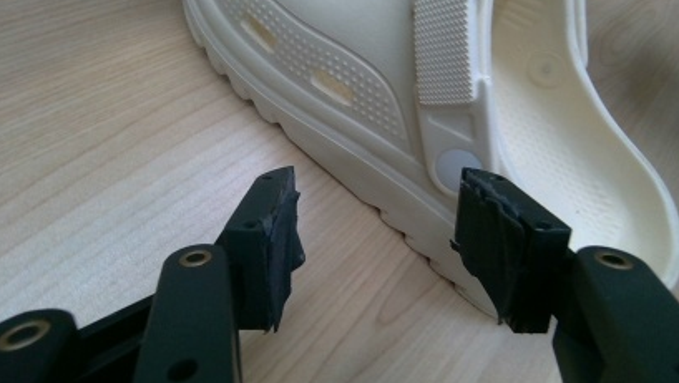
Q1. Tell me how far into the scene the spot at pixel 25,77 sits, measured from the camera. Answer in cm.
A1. 14.0 centimetres

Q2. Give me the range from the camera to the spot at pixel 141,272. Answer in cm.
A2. 12.7 centimetres

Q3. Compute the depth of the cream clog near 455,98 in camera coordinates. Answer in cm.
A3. 10.2 centimetres

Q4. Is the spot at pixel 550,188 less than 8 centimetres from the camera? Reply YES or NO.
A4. NO

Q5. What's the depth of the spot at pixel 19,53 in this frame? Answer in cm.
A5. 14.2 centimetres

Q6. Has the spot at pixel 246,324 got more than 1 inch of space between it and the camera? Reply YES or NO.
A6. YES

